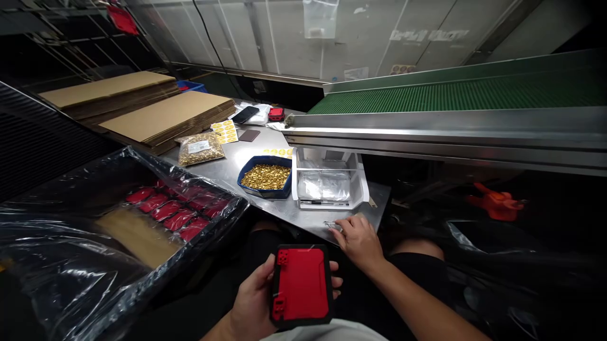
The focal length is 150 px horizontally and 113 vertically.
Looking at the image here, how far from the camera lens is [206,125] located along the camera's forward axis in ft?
2.411

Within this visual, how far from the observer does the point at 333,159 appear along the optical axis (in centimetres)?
56.3

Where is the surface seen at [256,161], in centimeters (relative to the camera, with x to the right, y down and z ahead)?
(-15.5, -4.0, 51.2)

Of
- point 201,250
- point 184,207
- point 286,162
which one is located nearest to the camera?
point 201,250

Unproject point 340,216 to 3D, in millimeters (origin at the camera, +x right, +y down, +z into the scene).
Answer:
(117, 182, 436)

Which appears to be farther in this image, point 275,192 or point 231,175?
point 231,175

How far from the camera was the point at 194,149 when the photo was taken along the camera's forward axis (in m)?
0.599

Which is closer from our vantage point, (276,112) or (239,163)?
(239,163)

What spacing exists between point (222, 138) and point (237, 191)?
39.8cm

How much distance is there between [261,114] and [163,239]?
0.771m

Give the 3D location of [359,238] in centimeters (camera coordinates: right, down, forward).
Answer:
(12.1, 18.9, 30.5)

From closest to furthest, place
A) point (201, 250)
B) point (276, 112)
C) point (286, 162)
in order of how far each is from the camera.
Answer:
1. point (201, 250)
2. point (286, 162)
3. point (276, 112)

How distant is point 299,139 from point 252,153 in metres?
0.272

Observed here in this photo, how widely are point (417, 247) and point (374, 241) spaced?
20.3 centimetres

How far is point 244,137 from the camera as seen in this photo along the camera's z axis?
2.287 ft

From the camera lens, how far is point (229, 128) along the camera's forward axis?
2.334 feet

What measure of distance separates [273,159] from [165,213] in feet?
1.555

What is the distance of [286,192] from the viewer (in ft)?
1.432

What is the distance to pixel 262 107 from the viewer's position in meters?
0.787

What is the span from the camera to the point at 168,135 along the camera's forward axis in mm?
631

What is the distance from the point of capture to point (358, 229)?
32.3cm

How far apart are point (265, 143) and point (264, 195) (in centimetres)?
34.3
